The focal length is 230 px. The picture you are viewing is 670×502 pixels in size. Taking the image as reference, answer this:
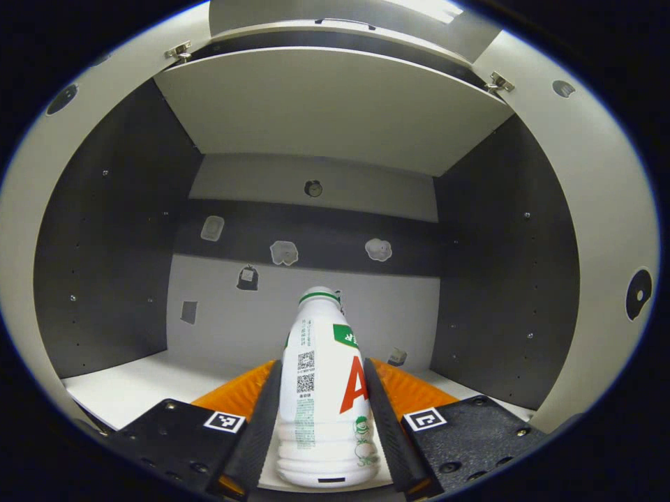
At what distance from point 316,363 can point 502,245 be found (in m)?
0.27

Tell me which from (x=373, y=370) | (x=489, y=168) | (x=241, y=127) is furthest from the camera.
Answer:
(x=241, y=127)

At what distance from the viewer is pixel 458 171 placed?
34.1 centimetres

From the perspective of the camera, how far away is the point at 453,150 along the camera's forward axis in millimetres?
316

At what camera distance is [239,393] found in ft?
0.26

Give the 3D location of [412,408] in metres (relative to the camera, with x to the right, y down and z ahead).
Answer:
(0.035, 0.076, 0.068)

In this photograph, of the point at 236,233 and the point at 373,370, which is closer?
the point at 373,370

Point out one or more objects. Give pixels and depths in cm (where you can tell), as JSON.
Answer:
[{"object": "white shelf floor", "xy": [123, 390]}, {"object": "bottle", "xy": [325, 390], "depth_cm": 9.1}, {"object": "cabinet", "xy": [109, 230]}]

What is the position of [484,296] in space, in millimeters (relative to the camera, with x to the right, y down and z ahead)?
(207, 70, 251)

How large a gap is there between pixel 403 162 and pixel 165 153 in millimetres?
431

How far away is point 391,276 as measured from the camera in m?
0.38

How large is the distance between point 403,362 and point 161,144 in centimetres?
57.9

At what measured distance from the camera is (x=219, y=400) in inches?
2.72

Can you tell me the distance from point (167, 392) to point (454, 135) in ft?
1.89

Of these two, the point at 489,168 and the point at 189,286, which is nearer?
the point at 489,168

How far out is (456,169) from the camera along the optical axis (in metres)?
0.35

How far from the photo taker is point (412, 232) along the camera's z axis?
0.40 m

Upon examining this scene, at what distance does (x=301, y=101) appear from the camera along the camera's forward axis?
24.7 cm
